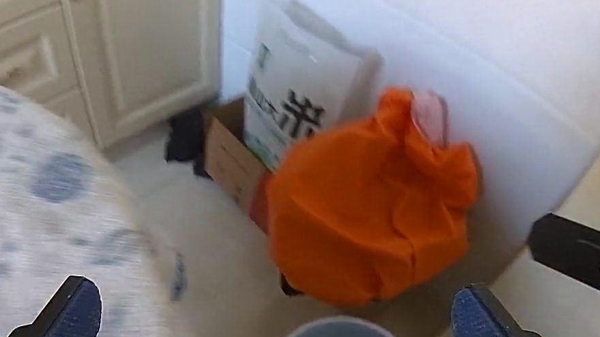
more remote of the orange bag and the cardboard box = the cardboard box
the orange bag width = 14.7 inches
